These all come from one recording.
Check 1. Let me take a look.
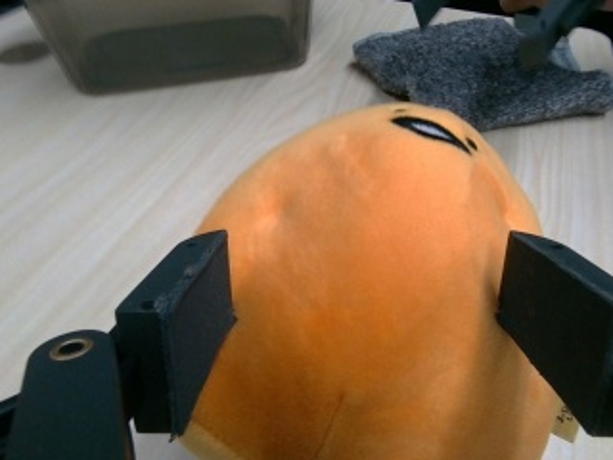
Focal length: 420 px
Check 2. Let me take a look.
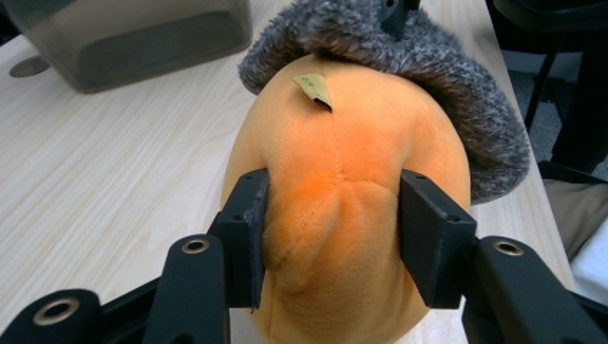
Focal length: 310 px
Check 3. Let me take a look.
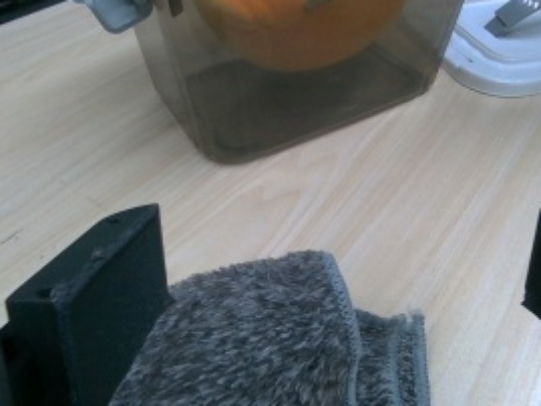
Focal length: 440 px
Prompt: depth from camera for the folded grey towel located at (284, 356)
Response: approximately 14.0 cm

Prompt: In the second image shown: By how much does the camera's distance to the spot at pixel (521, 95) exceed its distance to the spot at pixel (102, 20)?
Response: approximately 94.5 cm

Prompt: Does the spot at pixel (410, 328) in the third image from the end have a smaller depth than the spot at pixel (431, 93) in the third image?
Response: yes

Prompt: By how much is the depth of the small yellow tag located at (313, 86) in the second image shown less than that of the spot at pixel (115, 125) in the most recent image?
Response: 22.7 cm

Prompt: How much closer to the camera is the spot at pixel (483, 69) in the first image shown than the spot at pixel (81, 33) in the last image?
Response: 10.1 cm

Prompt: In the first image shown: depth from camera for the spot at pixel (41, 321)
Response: approximately 20.5 cm

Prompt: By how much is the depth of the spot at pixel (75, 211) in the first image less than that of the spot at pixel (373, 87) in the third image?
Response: 4.0 cm

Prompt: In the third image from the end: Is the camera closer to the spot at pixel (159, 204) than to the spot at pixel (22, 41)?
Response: yes

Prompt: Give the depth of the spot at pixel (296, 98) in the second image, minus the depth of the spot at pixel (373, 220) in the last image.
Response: -15.2 cm

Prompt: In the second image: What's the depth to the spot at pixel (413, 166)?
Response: approximately 9.7 cm

